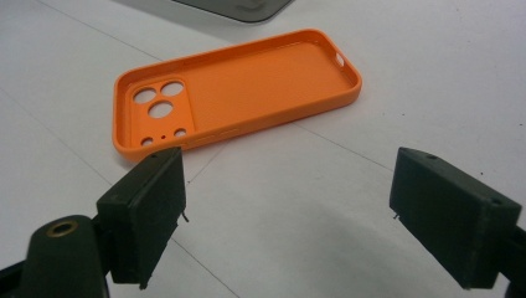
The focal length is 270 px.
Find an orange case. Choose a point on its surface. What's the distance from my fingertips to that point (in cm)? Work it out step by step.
Where the fingertips would meet: at (283, 164), depth ≈ 11.2 cm
Orange case: at (254, 85), depth ≈ 18.5 cm
Forward = object depth − fingertip depth = 18.5 − 11.2 = 7.3 cm
Right of the fingertips ≈ -1.4 cm
Down from the fingertips ≈ -5.0 cm
Distance = √(forward² + right² + down²) = √(7.3² + (-1.4)² + (-5.0)²) = 9.0 cm
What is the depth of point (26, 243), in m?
0.134
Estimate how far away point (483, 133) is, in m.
0.151
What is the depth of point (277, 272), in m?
0.117
